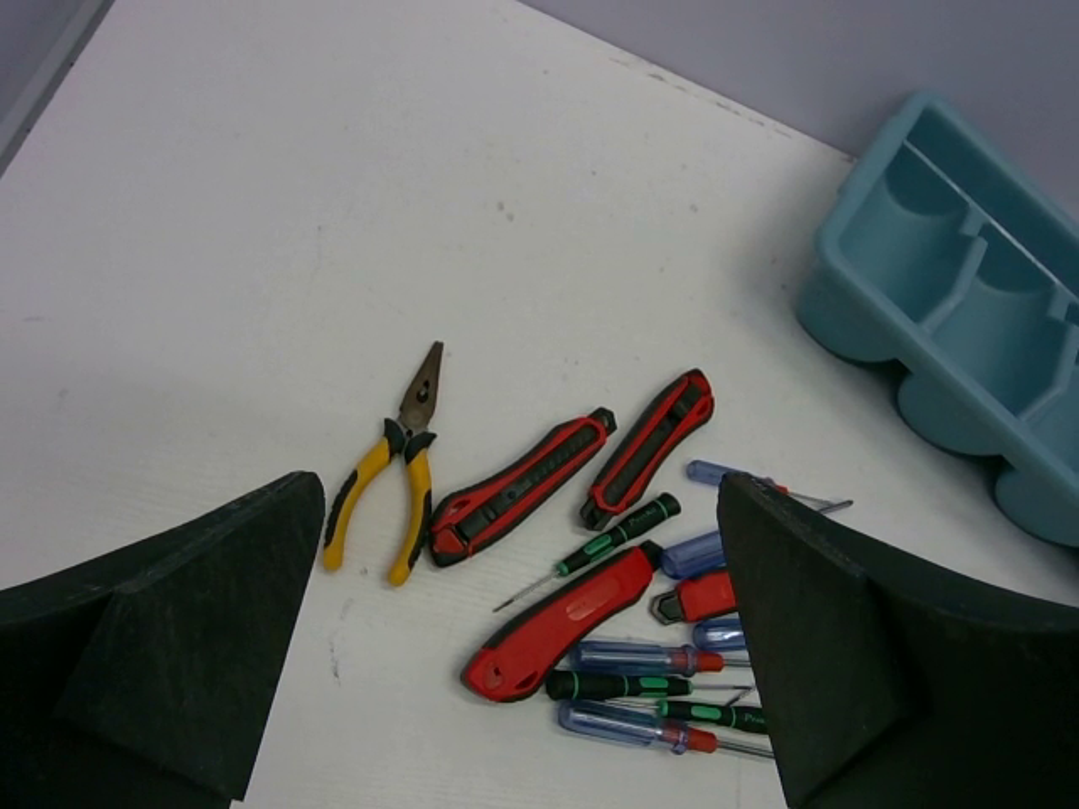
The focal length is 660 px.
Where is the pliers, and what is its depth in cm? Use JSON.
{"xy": [407, 437], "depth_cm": 40.8}
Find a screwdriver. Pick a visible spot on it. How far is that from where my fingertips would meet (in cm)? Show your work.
Where the fingertips would meet: at (518, 486), depth ~ 14.9 cm
Screwdriver: at (665, 506), depth ~ 44.8 cm
Ahead = object depth - fingertip depth = 44.8 - 14.9 = 29.9 cm
Right of the fingertips ~ 8.8 cm
Down from the fingertips ~ 4.7 cm
Distance = sqrt(ahead**2 + right**2 + down**2) = sqrt(29.9**2 + 8.8**2 + 4.7**2) = 31.5 cm
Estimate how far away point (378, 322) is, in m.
0.44
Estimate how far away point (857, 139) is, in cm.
67.9
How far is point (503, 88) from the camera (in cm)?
55.2
